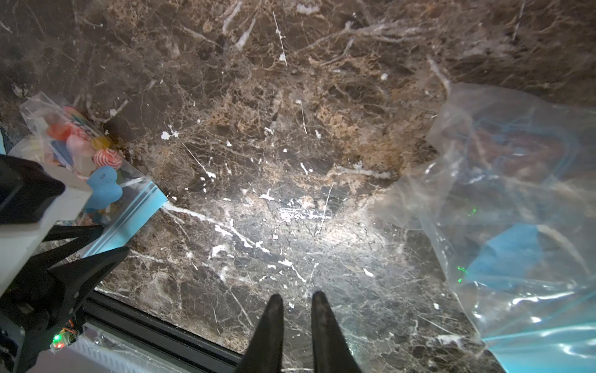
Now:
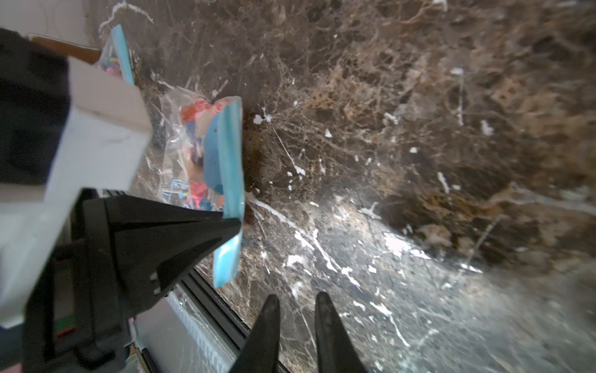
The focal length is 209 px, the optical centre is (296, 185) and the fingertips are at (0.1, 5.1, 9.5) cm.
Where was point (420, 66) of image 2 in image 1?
[279, 97]
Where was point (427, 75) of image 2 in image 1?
[284, 103]
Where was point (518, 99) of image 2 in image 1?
[328, 118]
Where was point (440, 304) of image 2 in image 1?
[316, 245]
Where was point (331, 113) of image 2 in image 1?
[229, 128]
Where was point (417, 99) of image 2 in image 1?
[281, 118]
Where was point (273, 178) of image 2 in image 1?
[188, 185]
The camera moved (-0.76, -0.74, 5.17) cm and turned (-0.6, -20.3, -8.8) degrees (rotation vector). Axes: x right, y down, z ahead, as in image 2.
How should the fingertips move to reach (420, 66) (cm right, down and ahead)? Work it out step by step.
Match in image 1: (279, 97)
Lens distortion: small
Without the rotation = (279, 97) rotated by (0.6, 20.3, 8.8) degrees = (369, 94)
Shift in x = 369 - 420 = -51 px
Pixels from centre = 369 - 296 = 73 px
Depth = (focal length * move right - pixels from centre * move ahead) / shift = (209 * (-0.76) - 73 * 5.17) / (-51) = (-158.84 - 377.41) / (-51) = -536.25 / (-51) = 10.5 cm
Right of the camera ~ 6.3 cm
Down from the camera ~ -5.6 cm
From the fingertips = (right, down, depth) - fingertips = (6.3, -5.6, 10.5) - (0.1, 5.1, 9.5) = (6.2, -10.7, 1.0) cm
Between the fingers? no
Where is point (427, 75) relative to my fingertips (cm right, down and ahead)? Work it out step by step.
Match in image 1: (284, 103)
Lens distortion: small
Without the rotation = (284, 103) rotated by (0.6, 20.3, 8.8) degrees = (374, 101)
Shift in x = 374 - 427 = -53 px
Pixels from centre = 374 - 296 = 78 px
Depth = (focal length * move right - pixels from centre * move ahead) / shift = (209 * (-0.76) - 78 * 5.17) / (-53) = (-158.84 - 403.26) / (-53) = -562.1 / (-53) = 10.6 cm
Right of the camera ~ 6.7 cm
Down from the camera ~ -5.2 cm
From the fingertips = (right, down, depth) - fingertips = (6.7, -5.2, 10.6) - (0.1, 5.1, 9.5) = (6.6, -10.3, 1.1) cm
Between the fingers? no
